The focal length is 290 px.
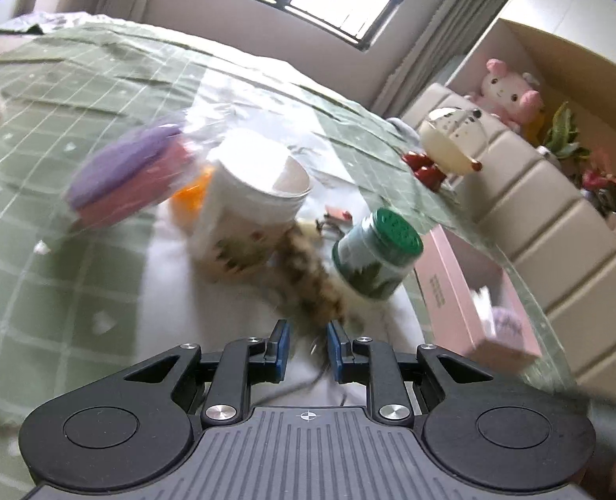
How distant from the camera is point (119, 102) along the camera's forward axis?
1.052ft

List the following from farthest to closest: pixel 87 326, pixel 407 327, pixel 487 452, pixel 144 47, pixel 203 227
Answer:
pixel 144 47 → pixel 407 327 → pixel 203 227 → pixel 87 326 → pixel 487 452

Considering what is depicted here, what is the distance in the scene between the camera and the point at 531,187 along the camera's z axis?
0.652m

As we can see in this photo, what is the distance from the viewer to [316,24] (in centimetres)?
152.5

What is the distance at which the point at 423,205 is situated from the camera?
62.2 cm

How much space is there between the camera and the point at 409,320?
12.57 inches

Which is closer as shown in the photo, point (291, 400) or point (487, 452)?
point (487, 452)

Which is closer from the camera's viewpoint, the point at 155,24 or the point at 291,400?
the point at 291,400

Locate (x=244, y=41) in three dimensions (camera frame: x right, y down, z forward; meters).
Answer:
(-0.406, -1.350, 1.529)

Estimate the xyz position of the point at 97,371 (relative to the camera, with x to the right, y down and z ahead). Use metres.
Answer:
(-0.126, 0.072, 0.132)

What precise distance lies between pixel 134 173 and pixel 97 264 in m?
0.075

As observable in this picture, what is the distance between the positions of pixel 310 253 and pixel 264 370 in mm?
174

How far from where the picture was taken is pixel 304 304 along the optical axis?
25.2cm

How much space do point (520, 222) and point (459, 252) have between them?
0.436m

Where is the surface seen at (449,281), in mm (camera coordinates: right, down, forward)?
(178, 38, 339)

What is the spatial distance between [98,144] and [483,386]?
371 mm

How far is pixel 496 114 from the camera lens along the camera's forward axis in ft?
3.426

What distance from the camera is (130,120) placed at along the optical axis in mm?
310

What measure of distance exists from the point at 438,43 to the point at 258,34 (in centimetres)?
120.0

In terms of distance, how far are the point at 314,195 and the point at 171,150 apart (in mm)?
245

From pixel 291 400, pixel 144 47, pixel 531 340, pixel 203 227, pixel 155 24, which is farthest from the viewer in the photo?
pixel 155 24

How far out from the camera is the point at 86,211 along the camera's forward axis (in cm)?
16.3

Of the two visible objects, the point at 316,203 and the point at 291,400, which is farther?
the point at 316,203
